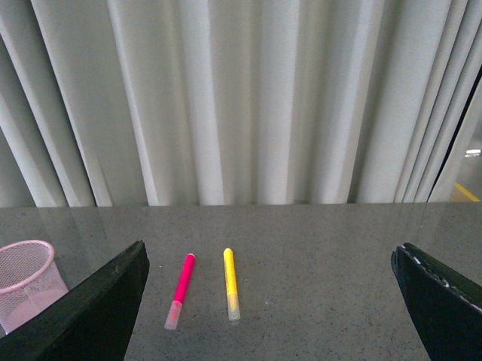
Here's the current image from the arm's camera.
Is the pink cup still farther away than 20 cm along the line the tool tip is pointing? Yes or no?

No.

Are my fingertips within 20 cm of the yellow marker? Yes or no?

No.

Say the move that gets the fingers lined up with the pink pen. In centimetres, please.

Left by 9.7 cm, down by 28.9 cm.

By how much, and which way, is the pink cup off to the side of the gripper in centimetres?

Left by 25.5 cm.

